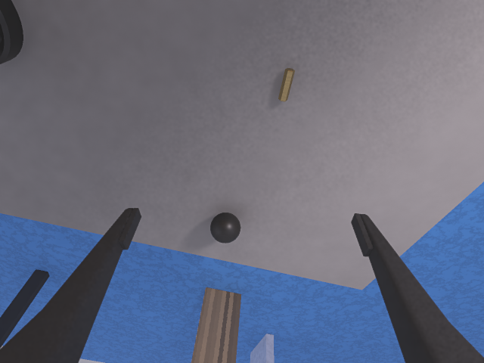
Q1. What is the fingertip distance to the ball located at (225, 228)? (Unit: metres) Tell me briefly.
A1. 0.238 meters in a straight line.

Q2. how far forward along the approach axis is the driver bit located at (286, 84) relative to the finger tips
(Unit: metres) Tell me briefly.
A2. The driver bit located at (286, 84): 0.171 meters.

Q3. How far is the spot at pixel (75, 13) from my fingertips? (Unit: metres) Tell me briefly.
A3. The fingertips are 0.250 meters from the spot at pixel (75, 13).

